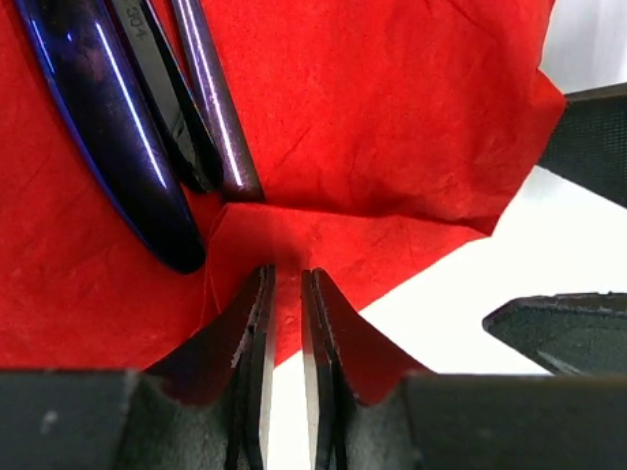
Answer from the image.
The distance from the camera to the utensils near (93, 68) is 10.3 cm.
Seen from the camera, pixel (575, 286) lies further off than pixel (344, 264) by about 8.5 cm.
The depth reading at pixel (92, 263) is 12.1 cm.
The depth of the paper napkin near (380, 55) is 14.1 cm.
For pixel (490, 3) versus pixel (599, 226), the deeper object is pixel (599, 226).
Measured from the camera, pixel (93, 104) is 10.5 cm away.
